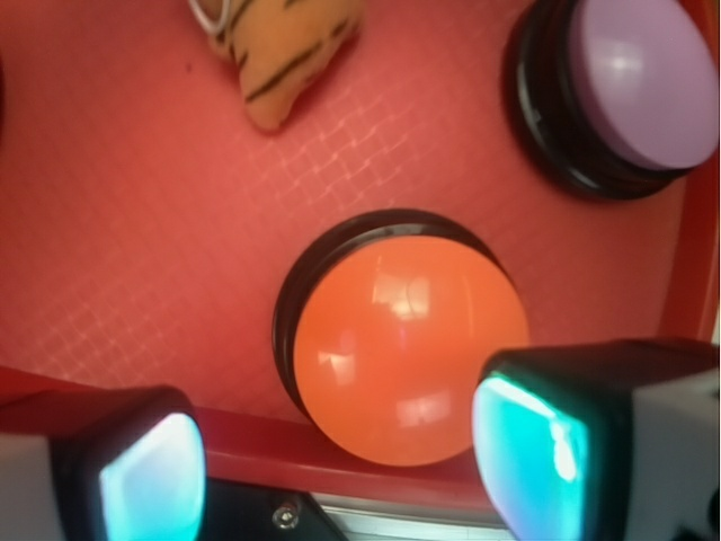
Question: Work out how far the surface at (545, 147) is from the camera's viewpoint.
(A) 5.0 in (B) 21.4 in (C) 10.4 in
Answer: A

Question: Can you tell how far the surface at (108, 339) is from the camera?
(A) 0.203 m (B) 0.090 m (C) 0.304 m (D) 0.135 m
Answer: D

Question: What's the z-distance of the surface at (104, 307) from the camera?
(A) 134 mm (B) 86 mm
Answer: A

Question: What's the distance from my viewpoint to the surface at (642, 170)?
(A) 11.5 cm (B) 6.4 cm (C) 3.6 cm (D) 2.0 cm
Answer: A

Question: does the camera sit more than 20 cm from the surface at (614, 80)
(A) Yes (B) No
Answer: B

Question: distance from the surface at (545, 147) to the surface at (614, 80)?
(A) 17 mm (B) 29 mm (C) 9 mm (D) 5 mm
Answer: B

